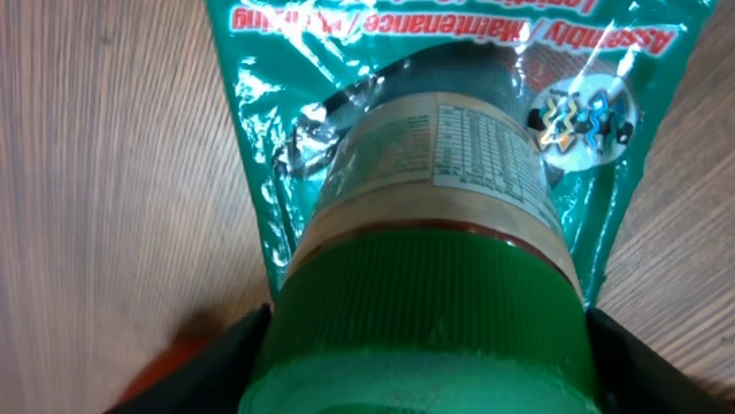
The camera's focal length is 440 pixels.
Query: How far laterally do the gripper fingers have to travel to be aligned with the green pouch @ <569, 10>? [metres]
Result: 0.036 metres right
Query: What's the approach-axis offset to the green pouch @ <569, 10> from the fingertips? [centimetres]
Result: 4.5 centimetres
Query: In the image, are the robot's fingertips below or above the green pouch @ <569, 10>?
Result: below
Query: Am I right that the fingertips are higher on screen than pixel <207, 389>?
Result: yes
